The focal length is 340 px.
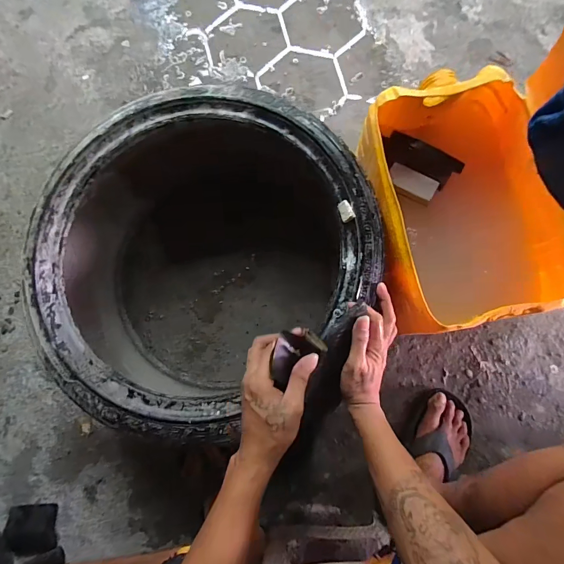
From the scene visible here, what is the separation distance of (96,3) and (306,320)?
103.0cm

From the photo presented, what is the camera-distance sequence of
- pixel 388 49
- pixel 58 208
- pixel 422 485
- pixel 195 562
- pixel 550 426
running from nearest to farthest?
pixel 195 562, pixel 422 485, pixel 58 208, pixel 550 426, pixel 388 49

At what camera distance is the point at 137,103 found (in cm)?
57.8

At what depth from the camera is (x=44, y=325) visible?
0.52 metres

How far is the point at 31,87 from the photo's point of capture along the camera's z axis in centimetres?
87.6

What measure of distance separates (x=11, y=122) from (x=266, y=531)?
3.729ft

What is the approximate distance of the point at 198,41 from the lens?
0.86m

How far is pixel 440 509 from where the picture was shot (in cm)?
34.5

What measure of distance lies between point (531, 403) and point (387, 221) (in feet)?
1.58

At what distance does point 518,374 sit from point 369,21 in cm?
89.7

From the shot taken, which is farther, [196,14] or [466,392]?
[196,14]

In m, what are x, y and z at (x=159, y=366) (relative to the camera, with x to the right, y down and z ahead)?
(-0.258, 0.178, 0.705)

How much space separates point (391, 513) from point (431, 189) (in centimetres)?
49.2

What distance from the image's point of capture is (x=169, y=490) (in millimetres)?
682

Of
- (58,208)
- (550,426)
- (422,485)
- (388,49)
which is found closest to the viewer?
(422,485)

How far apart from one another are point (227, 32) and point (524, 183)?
78.0 centimetres

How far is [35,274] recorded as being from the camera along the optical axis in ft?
1.75

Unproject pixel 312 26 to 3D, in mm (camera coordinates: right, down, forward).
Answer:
(78, -655, 859)

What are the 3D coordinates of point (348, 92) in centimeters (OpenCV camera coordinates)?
(16.3, -46.3, 82.1)

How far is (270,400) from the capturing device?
36.8cm

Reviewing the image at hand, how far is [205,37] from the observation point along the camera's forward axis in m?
0.86

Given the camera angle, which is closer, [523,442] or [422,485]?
[422,485]
